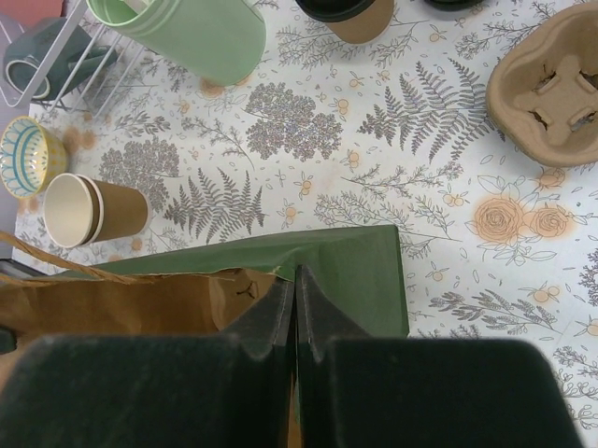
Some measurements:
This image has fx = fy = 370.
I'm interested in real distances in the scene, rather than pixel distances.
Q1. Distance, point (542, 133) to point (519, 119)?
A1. Approx. 2.5 cm

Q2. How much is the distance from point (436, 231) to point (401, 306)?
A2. Approx. 8.2 cm

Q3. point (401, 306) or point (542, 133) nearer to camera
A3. Point (542, 133)

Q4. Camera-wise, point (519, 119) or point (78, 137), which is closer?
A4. Point (519, 119)

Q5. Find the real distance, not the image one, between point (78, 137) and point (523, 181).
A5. Approx. 60.9 cm

